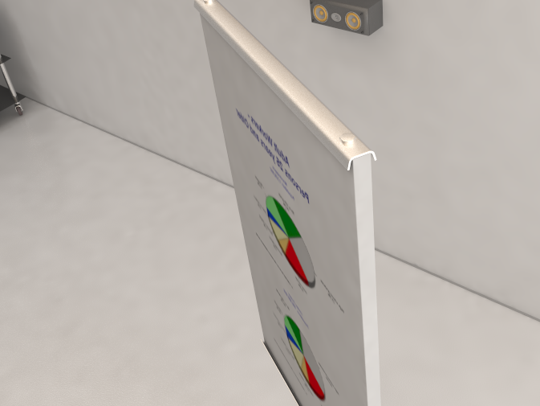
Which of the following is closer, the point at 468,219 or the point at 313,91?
the point at 468,219

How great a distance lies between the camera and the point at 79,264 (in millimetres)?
4066

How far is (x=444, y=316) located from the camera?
3.43 metres

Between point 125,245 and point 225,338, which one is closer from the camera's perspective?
point 225,338

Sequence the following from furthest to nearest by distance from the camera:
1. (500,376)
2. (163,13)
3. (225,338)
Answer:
1. (163,13)
2. (225,338)
3. (500,376)

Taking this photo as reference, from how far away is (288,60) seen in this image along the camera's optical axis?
3.50 m

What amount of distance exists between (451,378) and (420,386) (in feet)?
0.47

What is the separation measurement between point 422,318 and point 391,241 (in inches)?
18.9

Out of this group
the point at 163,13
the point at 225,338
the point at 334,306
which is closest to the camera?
the point at 334,306

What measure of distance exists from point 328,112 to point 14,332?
3116mm

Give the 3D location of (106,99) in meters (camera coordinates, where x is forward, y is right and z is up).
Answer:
(4.91, -1.12, 0.71)

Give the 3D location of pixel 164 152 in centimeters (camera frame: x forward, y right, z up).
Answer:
(479, -71, 34)

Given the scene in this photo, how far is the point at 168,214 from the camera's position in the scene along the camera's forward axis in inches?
170

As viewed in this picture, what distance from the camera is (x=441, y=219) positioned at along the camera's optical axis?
340 cm

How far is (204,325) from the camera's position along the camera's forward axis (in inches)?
141

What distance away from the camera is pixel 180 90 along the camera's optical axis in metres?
4.26

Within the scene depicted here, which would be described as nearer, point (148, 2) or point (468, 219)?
point (468, 219)

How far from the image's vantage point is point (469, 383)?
311 centimetres

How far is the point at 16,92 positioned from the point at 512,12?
160 inches

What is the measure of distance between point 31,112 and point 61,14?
3.62 ft

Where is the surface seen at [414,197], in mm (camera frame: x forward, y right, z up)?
(3441, 700, 27)

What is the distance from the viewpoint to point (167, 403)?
323 cm

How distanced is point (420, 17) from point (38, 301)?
247cm
